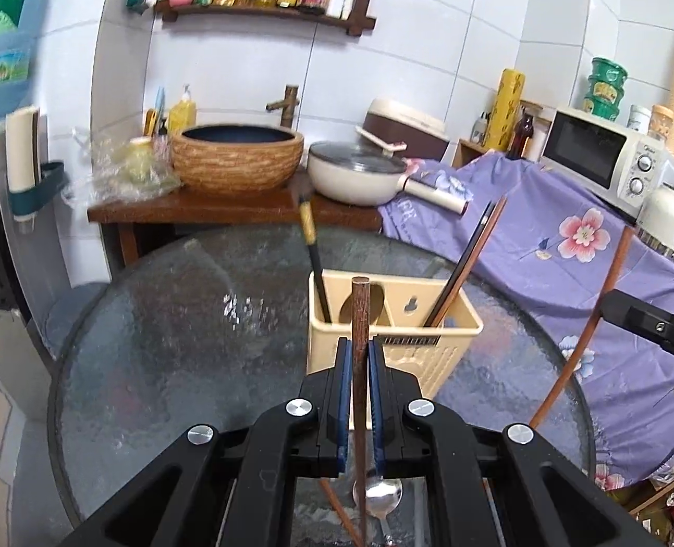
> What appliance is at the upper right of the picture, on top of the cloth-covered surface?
It is a white microwave oven.
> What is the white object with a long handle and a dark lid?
A cooking pan
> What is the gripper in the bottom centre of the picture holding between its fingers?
A brown wooden chopstick
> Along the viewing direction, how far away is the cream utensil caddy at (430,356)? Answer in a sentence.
The distance from the camera to the cream utensil caddy at (430,356) comes out to 10.1 inches.
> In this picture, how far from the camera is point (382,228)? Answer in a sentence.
Point (382,228) appears at a camera distance of 33.1 inches.
